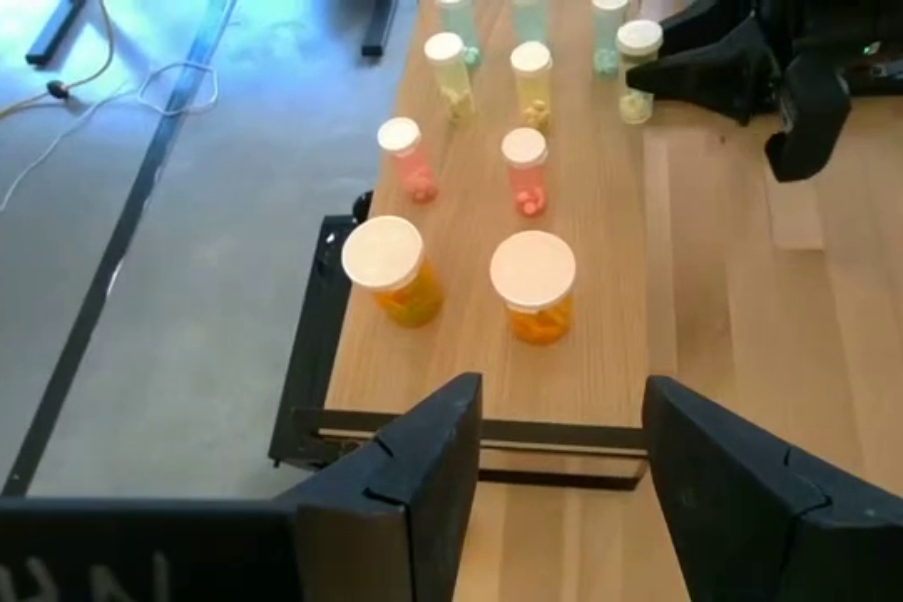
- From where this photo was taken, how far away is the white cap at x=383, y=244?
[a] 18.9 cm
[b] 11.3 cm
[c] 31.6 cm
- c
- how far do I still have to push forward to be even with the small pink medicine bottle at x=398, y=132
[a] 123.5 cm
[b] 75.2 cm
[c] 27.9 cm
[d] 45.8 cm
- c
- Determine the lateral and vertical displacement of the end effector required to align it with the small pink medicine bottle at x=398, y=132 in the gripper's frame.
[a] 8.9 cm to the left / 4.1 cm down
[b] 8.9 cm to the right / 4.1 cm up
[c] 8.9 cm to the left / 4.1 cm up
[d] 8.9 cm to the right / 4.1 cm down
- c
- can u tell if the white cap at x=383, y=244 is left or right of gripper
[a] right
[b] left
- b
- find the forward offset of the yellowish bottle at x=532, y=57 from the fingertips along the approach axis
[a] 30.9 cm
[b] 54.7 cm
[c] 96.8 cm
[d] 171.5 cm
- a
